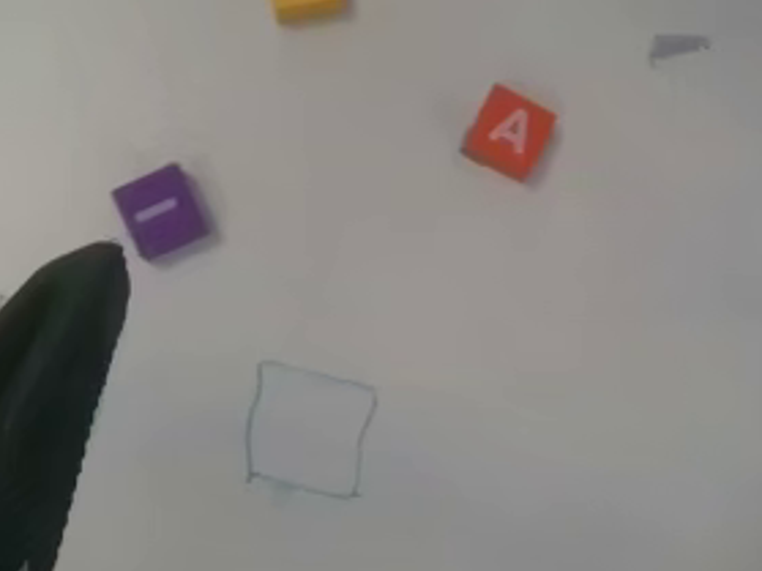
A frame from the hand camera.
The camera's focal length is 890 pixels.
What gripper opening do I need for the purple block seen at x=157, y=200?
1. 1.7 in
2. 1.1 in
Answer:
2
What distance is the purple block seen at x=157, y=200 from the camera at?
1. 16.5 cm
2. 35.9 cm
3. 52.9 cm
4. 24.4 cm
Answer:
2
